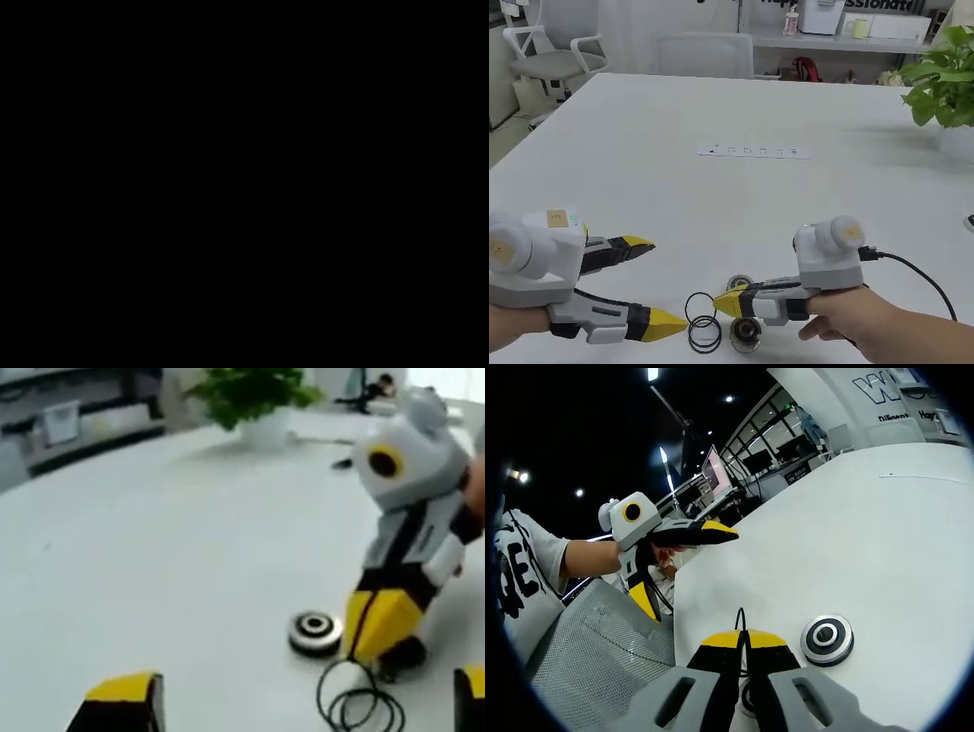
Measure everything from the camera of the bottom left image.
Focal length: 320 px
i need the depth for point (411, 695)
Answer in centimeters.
approx. 18.1 cm
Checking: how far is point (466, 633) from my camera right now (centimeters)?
approx. 21.6 cm
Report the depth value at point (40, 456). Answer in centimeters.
approx. 174.7 cm
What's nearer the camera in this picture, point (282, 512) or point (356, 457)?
point (356, 457)
